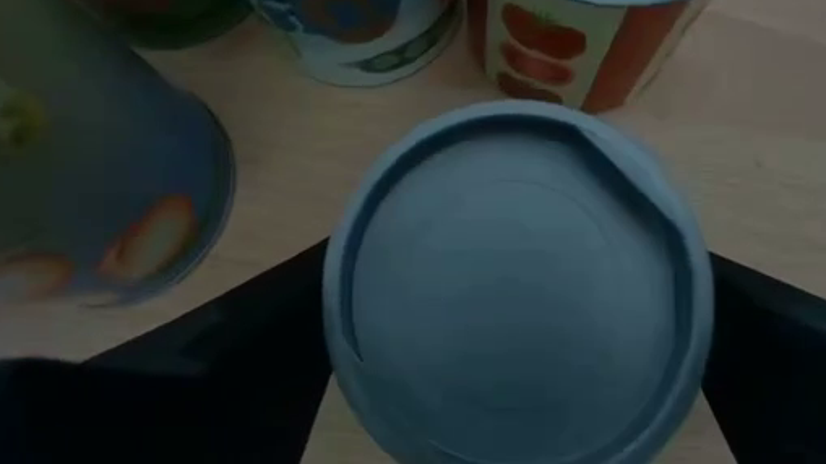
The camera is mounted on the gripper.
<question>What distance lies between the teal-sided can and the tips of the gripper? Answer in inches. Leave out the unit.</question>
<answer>3.4</answer>
